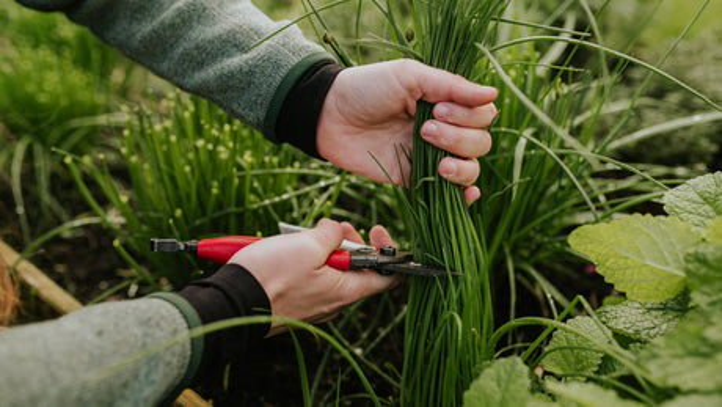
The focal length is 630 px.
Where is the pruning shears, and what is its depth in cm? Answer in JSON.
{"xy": [336, 260], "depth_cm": 38.5}
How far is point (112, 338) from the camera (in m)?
0.279
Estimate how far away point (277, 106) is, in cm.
42.9
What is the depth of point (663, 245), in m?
0.300
